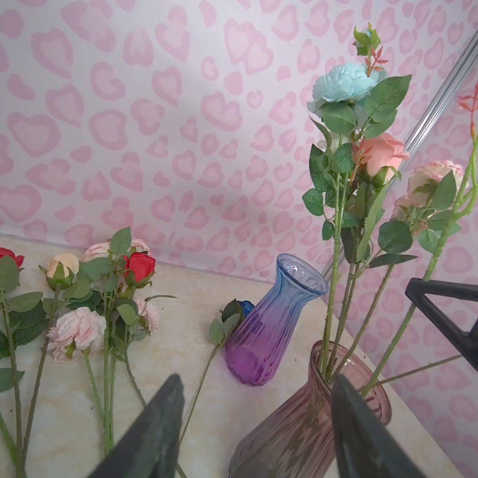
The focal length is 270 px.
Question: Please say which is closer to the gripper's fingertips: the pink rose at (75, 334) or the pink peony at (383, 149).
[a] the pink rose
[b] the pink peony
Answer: [b] the pink peony

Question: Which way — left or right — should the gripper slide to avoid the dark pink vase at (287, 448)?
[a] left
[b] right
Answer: [a] left

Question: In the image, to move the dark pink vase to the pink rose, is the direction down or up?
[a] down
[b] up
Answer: [b] up

